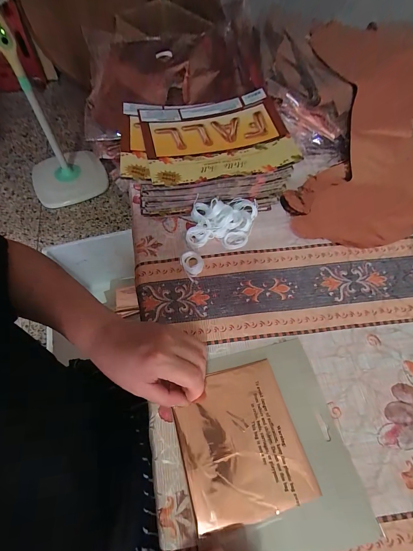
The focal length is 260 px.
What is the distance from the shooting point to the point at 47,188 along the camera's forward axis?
1315 mm

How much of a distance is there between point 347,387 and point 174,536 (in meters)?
0.23

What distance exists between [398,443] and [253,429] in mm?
152

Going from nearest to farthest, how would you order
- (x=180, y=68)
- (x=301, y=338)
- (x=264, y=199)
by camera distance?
(x=301, y=338) → (x=264, y=199) → (x=180, y=68)

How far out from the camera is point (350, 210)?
41.4cm

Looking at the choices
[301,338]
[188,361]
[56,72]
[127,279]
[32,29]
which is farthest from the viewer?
[56,72]

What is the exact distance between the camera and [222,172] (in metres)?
0.35

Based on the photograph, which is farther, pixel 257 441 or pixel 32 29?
pixel 32 29

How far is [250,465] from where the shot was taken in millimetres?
232

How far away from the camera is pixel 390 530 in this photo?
0.21 meters

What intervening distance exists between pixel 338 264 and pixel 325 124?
22.0cm

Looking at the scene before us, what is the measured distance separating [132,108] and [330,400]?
46.9 centimetres

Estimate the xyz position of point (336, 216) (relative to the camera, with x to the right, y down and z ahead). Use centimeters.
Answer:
(18.9, -8.0, 40.4)

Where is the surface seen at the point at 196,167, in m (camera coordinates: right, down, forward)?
(-0.015, -0.133, 0.357)

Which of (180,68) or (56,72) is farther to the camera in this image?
(56,72)

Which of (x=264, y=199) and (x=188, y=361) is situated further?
(x=264, y=199)

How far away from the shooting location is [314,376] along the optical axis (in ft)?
0.94

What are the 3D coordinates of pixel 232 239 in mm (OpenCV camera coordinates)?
(36, -45, 375)

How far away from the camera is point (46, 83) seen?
1761mm

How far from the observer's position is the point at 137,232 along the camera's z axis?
0.38 meters

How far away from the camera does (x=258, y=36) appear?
48.0 centimetres

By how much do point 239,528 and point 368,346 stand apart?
0.24m

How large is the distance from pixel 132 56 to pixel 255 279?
52.3 cm
